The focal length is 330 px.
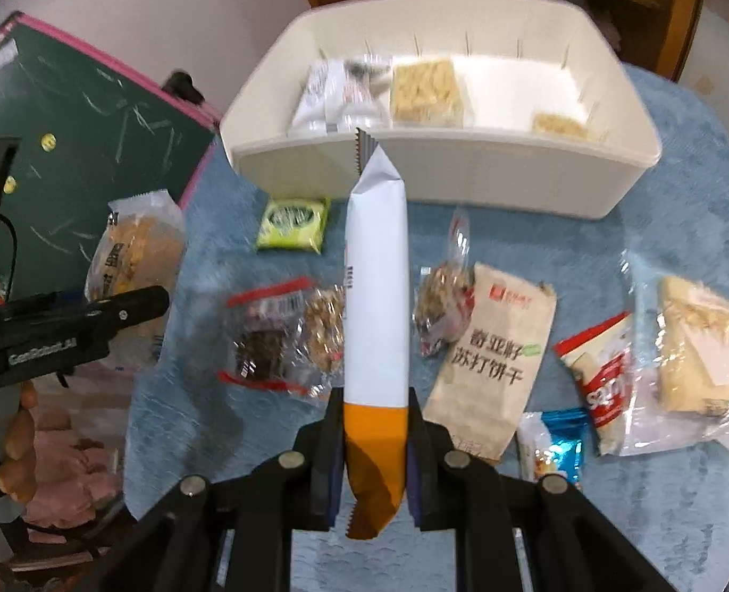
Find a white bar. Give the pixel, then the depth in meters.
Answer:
(376,287), 0.092 meters

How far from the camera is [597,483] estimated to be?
0.15 m

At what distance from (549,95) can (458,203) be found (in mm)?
184

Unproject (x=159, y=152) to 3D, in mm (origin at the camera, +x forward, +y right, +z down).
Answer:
(504, -404, -289)

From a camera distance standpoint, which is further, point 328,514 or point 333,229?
point 333,229

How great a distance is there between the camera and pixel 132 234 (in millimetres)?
166

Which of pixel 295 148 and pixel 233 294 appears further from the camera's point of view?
pixel 233 294

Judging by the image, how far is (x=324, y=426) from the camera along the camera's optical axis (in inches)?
3.59

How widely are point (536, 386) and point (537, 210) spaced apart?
127 mm

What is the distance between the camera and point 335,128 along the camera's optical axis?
11.14 inches

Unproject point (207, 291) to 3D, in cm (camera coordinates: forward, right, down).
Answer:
(28.5, -15.0, -0.6)

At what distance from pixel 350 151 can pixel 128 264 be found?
0.16 metres

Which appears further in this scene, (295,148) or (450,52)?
(450,52)

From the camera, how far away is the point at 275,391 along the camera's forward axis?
0.23 metres

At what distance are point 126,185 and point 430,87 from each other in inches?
21.69

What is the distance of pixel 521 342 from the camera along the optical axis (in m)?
0.18

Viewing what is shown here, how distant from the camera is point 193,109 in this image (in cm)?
53.2

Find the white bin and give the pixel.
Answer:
[440, 175]

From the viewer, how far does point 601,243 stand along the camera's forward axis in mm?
196
